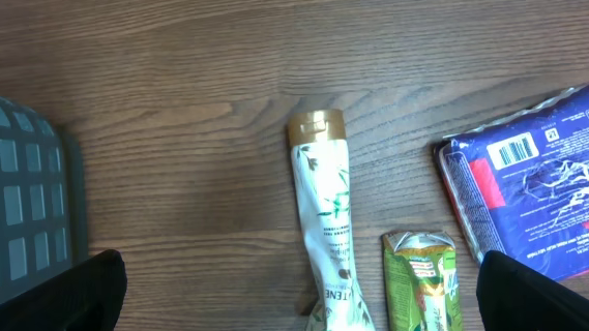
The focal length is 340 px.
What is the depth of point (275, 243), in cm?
31.0
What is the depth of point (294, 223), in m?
0.310
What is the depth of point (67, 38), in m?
0.339
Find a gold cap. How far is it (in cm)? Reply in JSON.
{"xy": [318, 125], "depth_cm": 26.7}
